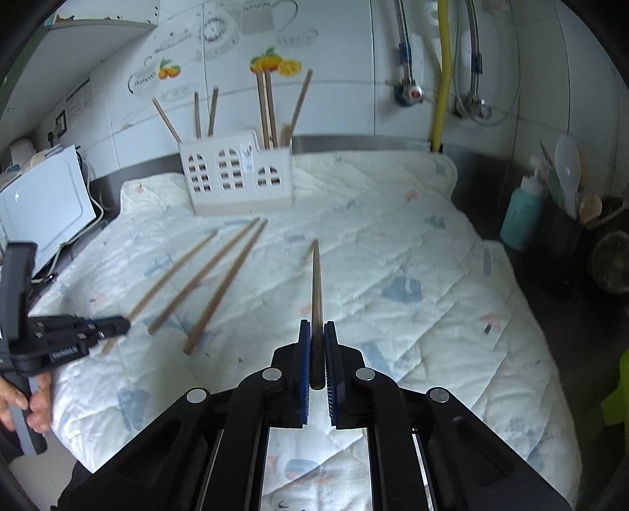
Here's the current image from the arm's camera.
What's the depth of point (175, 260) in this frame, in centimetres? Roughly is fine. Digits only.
30
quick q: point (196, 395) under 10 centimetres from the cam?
yes
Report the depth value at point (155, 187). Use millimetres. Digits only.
467
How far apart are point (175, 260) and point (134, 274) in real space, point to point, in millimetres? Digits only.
70
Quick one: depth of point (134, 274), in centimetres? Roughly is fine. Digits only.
28
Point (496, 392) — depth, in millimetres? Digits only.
134
